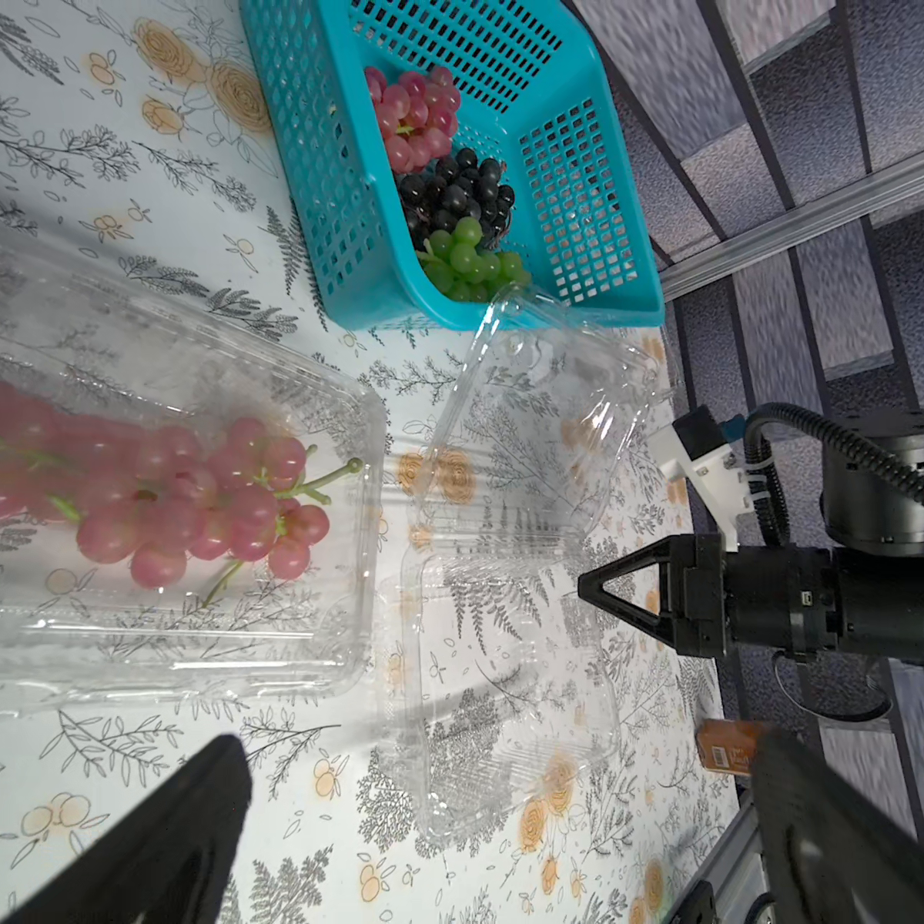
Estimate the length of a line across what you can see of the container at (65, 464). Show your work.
Real size ≈ 16.7 cm
Opposite edges: (65, 261), (65, 702)
Size in pixels = 702 - 261 = 441 px
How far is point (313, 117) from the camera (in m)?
0.272
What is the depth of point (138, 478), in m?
0.197
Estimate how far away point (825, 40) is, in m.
0.513
